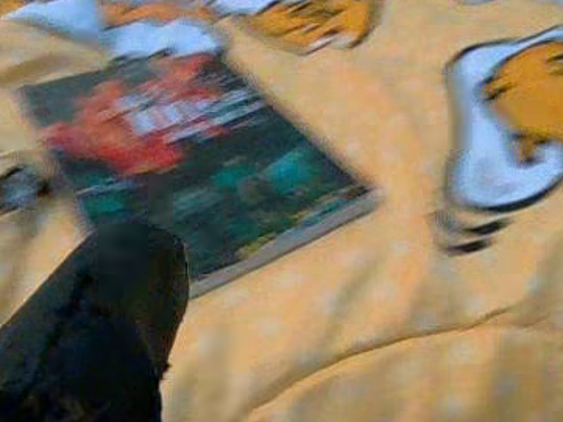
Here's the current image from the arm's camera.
Q1. Which is farther from the spot the photo was taken from, point x=81, y=371 or point x=371, y=237?
A1. point x=371, y=237

Q2. Who's farther from the camera here, point x=281, y=291 or point x=63, y=66?
A2. point x=63, y=66

Q3. Please report the distance between the lens and point x=538, y=182. In inches, please. A rough figure will do. Leave out the unit.
A3. 13

Q4. Work out how far point x=538, y=182 is from point x=81, y=371. In inches, please. A rough figure will do. Leave out the unit.
A4. 12

